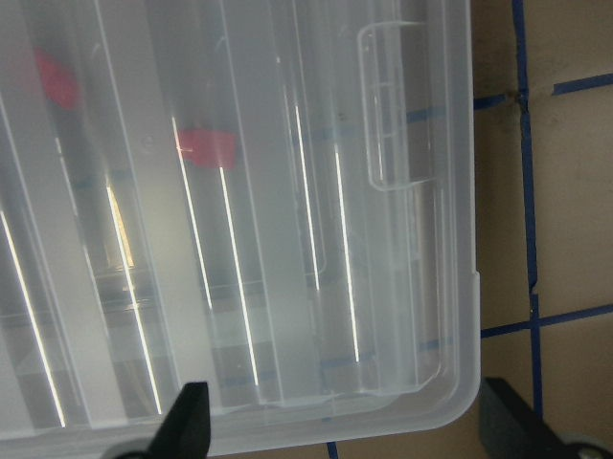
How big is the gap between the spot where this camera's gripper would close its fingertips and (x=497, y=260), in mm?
344

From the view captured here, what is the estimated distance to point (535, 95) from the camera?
41.3 cm

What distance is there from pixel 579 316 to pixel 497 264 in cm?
11.6

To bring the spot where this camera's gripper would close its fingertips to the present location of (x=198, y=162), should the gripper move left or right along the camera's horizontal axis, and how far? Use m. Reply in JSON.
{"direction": "left", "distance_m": 0.101}

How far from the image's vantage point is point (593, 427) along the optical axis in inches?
20.21

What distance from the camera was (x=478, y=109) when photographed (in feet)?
1.354

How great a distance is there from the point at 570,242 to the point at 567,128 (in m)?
0.116

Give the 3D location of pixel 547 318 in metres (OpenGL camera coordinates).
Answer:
(0.251, -0.099, -0.473)

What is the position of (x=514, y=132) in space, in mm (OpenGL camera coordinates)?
(192, 90, -420)

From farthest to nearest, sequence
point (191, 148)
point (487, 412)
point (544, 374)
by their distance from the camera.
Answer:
point (544, 374) → point (191, 148) → point (487, 412)

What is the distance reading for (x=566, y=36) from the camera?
40.1 centimetres

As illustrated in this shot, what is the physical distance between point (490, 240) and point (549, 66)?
17.1 centimetres

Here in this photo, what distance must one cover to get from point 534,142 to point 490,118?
5.1 centimetres

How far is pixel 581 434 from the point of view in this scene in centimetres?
51.3

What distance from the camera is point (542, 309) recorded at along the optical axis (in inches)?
18.49

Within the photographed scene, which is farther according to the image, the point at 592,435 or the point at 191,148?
the point at 592,435

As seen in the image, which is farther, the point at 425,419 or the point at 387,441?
the point at 387,441

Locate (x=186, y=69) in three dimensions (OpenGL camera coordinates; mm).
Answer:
(-96, 120, -337)

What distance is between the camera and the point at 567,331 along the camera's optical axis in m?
0.478

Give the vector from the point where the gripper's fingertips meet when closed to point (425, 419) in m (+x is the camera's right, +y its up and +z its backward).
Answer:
(0.068, -0.074, -0.146)

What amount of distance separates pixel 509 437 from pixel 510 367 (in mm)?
409

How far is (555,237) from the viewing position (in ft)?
1.475

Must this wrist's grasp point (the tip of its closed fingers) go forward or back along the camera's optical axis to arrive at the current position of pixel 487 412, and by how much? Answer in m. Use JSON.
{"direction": "back", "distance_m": 0.021}

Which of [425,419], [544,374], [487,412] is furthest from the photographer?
[544,374]

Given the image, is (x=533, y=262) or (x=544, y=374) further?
(x=544, y=374)

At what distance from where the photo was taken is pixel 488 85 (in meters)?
0.408

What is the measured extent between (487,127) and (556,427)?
0.361 metres
